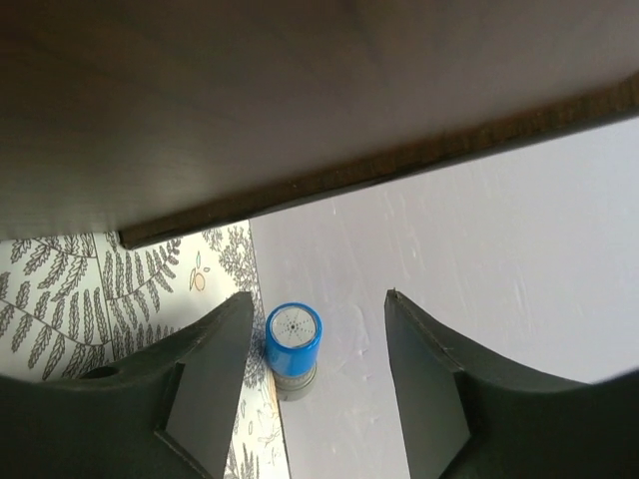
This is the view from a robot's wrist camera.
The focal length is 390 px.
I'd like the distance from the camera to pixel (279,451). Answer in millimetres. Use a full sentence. In this image, the depth of pixel (279,451) is roughly 199 millimetres.
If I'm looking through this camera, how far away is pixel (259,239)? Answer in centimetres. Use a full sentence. Pixel (259,239) has a depth from the camera of 25.8 centimetres.
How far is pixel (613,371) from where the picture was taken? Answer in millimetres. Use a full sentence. The distance between the lens and pixel (613,371) is 214 millimetres.
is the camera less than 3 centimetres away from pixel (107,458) no
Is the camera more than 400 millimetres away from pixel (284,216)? no
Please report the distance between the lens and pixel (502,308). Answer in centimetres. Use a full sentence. The z-distance from the camera to pixel (502,308) is 22.8 centimetres.
